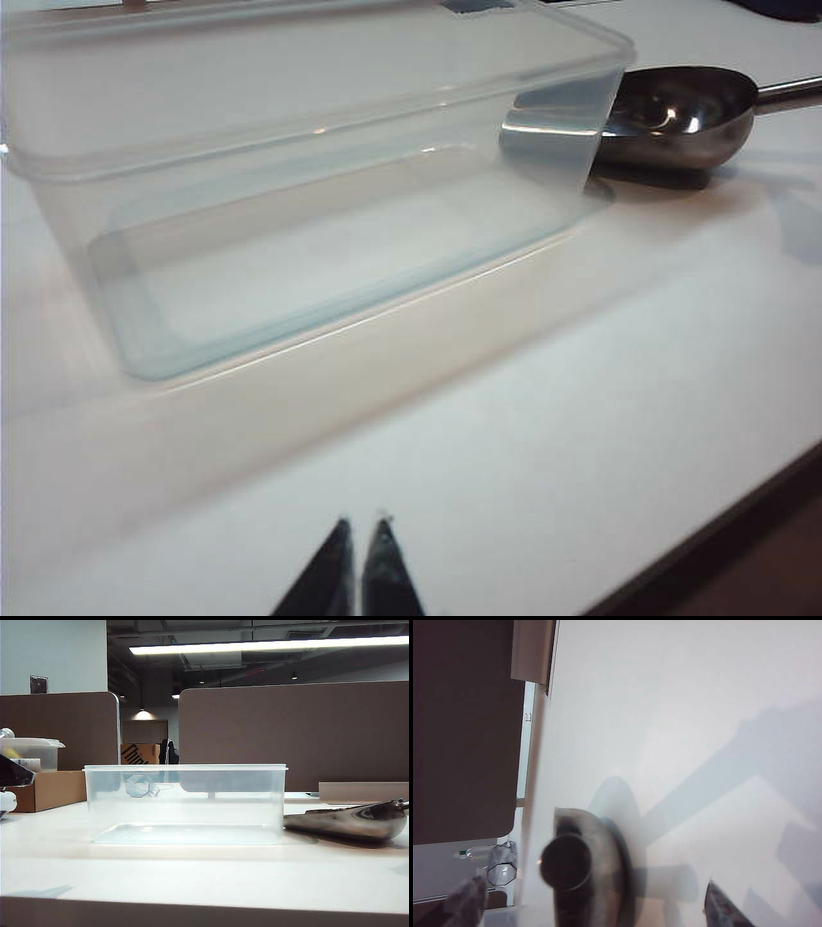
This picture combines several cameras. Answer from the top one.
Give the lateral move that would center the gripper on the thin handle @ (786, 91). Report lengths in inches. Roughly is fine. right: 10 inches
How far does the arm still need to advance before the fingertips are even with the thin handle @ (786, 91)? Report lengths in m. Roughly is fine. about 0.35 meters
